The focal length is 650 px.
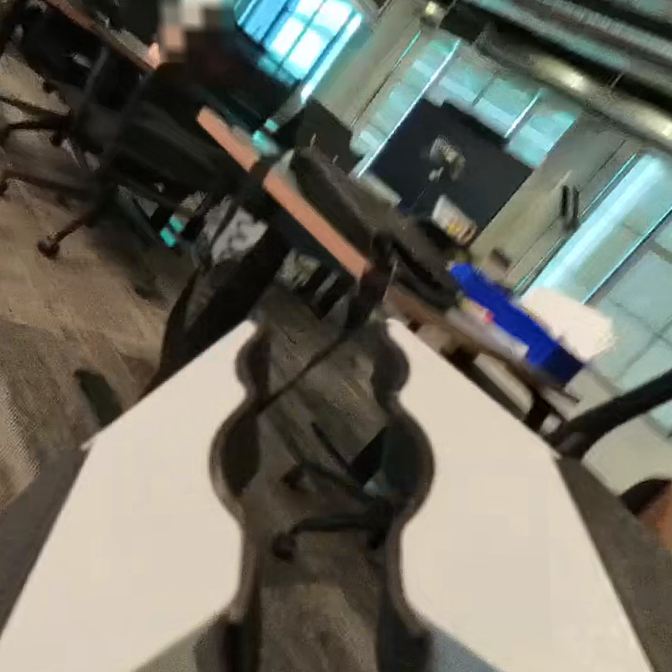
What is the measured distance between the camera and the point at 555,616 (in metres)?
0.069

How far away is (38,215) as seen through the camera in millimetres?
2483

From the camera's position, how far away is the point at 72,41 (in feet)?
8.920

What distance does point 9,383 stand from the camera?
4.928ft

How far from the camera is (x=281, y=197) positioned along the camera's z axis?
1.325 m

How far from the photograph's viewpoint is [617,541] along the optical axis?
0.079 m

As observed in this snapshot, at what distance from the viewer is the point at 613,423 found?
156.7cm

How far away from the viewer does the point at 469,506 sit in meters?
0.084
